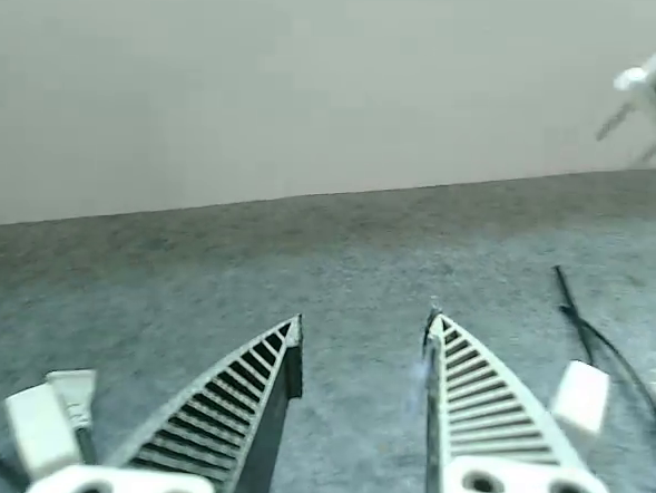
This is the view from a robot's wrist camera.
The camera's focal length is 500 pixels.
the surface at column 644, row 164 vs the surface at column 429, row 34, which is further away The surface at column 644, row 164.
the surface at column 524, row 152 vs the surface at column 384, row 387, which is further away The surface at column 524, row 152.
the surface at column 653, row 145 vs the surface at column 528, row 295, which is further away The surface at column 653, row 145.
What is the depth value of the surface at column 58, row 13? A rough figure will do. 14 inches.
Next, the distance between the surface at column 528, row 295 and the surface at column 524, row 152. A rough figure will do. 9 inches.
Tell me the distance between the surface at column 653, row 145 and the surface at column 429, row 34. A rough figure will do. 14 inches.
